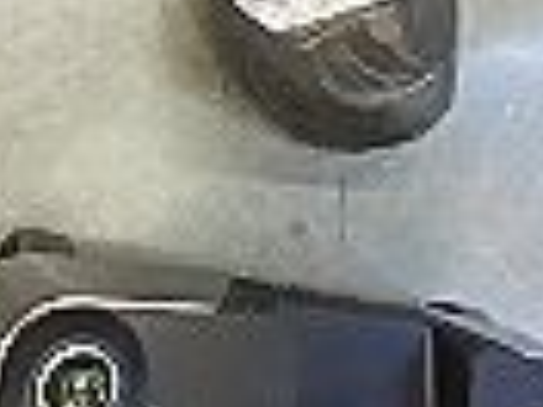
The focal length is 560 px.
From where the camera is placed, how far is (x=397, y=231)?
0.89m

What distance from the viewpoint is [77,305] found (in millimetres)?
383

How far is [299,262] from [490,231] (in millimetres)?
392

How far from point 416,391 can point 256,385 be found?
20.7 cm

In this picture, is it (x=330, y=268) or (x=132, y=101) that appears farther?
(x=330, y=268)

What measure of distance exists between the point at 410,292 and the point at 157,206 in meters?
0.44

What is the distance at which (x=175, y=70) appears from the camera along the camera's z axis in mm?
713

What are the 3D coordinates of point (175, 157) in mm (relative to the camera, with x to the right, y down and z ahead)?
(-124, -60, 715)

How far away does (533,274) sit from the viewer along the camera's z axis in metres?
1.05

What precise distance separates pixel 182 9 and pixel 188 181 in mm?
225

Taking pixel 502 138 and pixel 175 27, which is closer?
pixel 175 27

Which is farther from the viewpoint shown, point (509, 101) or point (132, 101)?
point (509, 101)

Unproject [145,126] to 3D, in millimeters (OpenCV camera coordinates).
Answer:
(-161, -98, 697)

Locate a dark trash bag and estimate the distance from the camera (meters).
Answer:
(342, 70), 0.576 meters

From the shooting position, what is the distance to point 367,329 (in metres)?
0.58

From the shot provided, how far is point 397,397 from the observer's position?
1.871 feet

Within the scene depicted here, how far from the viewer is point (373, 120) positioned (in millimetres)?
667

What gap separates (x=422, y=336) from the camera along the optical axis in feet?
1.99
